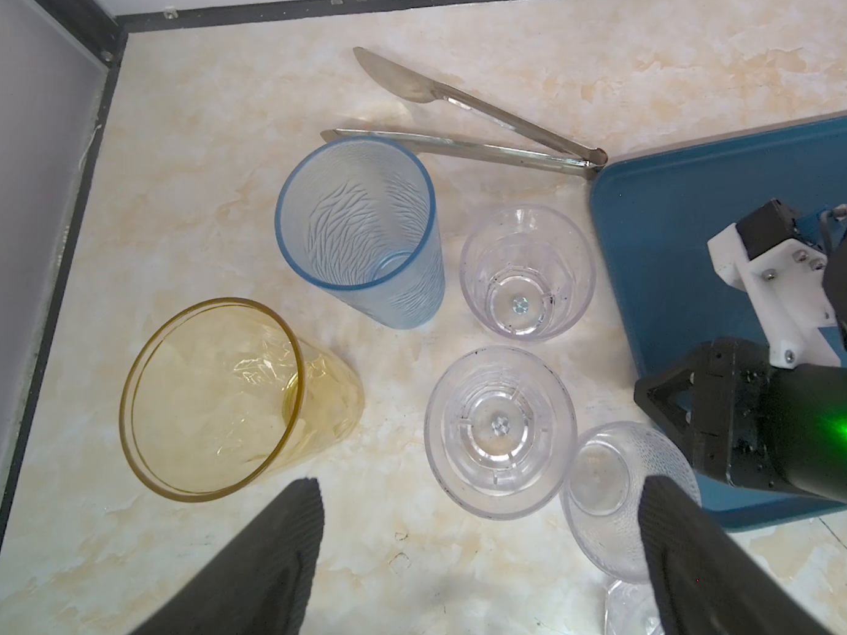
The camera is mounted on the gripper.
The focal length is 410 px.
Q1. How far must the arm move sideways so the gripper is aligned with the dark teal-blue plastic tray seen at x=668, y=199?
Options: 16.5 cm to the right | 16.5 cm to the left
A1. 16.5 cm to the right

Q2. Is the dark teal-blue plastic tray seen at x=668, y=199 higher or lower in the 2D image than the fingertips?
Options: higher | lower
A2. higher

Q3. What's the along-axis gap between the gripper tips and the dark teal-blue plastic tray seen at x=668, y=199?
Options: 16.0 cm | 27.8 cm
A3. 27.8 cm

